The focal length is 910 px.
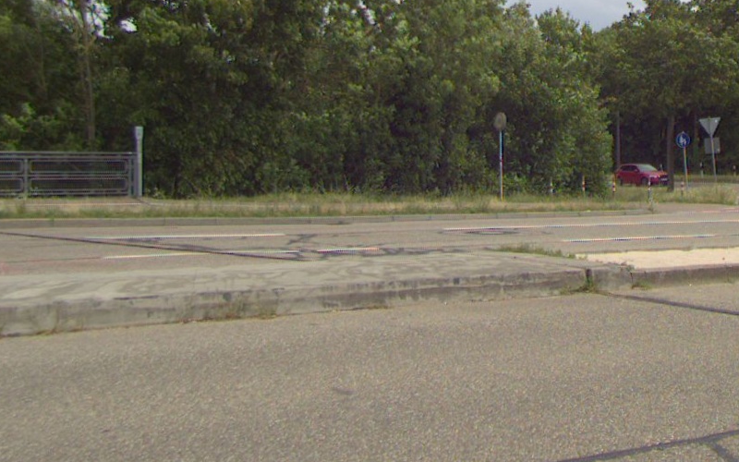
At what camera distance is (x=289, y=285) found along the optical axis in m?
7.36

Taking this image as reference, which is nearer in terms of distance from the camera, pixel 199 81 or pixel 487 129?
pixel 199 81

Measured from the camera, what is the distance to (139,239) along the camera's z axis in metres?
13.7

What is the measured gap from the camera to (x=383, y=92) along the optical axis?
27639mm

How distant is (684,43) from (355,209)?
1050 inches

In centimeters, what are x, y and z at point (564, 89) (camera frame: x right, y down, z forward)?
(749, -518, 3400)

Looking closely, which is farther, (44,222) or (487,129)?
(487,129)

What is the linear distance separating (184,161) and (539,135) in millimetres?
14380

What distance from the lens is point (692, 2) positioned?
4409 cm

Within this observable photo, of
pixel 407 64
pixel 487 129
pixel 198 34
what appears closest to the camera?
pixel 198 34

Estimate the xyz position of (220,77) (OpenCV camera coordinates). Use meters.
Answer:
(-3.94, -3.99, 24.89)

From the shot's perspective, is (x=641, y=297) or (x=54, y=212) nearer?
(x=641, y=297)

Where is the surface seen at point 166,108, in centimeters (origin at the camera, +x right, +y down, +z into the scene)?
(-512, -307, 2417)

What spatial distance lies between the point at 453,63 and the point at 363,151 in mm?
3677

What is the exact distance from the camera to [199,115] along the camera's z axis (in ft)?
79.5

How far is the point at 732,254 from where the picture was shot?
9.46 metres

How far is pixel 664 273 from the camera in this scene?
860 centimetres

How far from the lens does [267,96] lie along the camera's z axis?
82.1 feet

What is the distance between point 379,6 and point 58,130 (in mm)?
9126

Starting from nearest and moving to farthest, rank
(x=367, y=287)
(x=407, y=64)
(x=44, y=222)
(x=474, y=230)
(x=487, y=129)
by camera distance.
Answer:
(x=367, y=287)
(x=474, y=230)
(x=44, y=222)
(x=407, y=64)
(x=487, y=129)

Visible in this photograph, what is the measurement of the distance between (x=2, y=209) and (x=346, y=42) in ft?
31.5

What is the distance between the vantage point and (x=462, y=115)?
35.0 m

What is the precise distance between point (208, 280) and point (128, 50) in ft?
55.3
